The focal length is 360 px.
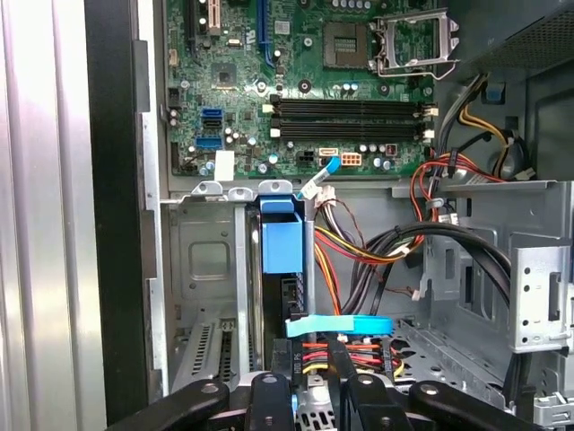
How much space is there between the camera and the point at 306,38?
0.321 meters

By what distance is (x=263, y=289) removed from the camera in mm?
191

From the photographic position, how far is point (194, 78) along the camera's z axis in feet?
1.016

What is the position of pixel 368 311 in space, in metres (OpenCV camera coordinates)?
(0.081, 0.090, 0.353)

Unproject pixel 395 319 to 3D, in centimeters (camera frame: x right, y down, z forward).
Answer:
(11.3, 10.2, 36.6)

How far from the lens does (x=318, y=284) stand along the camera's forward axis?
1.135 ft

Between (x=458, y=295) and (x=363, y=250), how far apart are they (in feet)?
0.330

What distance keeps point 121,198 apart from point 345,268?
0.240 m

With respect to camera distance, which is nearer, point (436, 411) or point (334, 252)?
point (436, 411)

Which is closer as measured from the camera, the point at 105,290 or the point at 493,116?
the point at 105,290

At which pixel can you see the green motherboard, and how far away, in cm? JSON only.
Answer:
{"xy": [305, 81], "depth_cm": 32.2}

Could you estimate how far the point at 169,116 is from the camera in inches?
12.04

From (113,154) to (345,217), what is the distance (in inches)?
9.24

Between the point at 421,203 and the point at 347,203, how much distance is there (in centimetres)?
7.3

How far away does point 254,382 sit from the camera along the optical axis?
0.359 ft

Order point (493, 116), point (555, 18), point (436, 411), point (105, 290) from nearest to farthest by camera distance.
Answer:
1. point (436, 411)
2. point (105, 290)
3. point (555, 18)
4. point (493, 116)

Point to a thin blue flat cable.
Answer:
(341, 326)

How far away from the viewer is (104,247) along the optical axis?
15.7cm

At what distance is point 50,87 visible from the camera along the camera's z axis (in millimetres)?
310

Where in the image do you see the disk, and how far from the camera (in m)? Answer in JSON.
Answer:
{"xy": [280, 237], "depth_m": 0.185}
